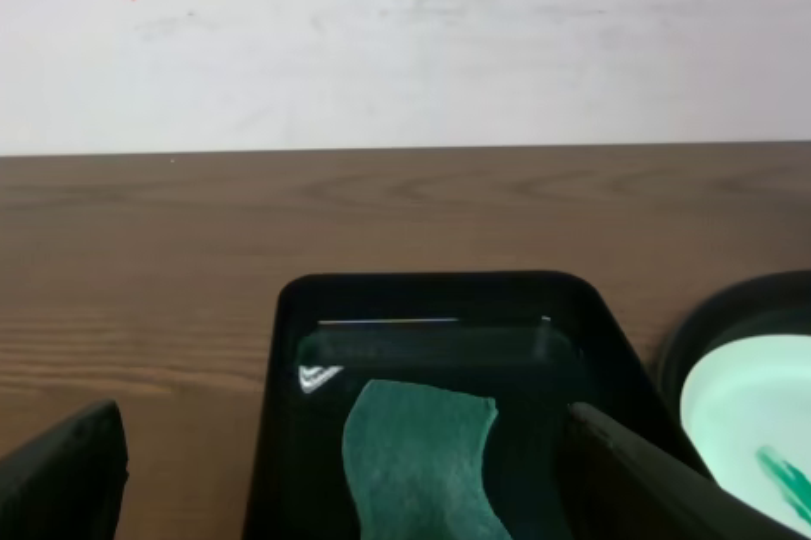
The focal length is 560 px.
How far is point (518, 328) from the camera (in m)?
0.350
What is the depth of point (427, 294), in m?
0.346
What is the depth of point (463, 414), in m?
0.263
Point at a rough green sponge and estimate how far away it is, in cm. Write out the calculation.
Pixel: (418, 425)
Edges: (344, 461), (482, 461)
Size in pixels = 482 - 344 = 138 px
Physical size ≈ 6.1 cm
Depth = focal length × physical size / size in pixels = 560 × 6.1 / 138 = 24.8 cm
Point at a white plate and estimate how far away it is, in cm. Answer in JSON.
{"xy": [782, 394], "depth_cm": 29.8}
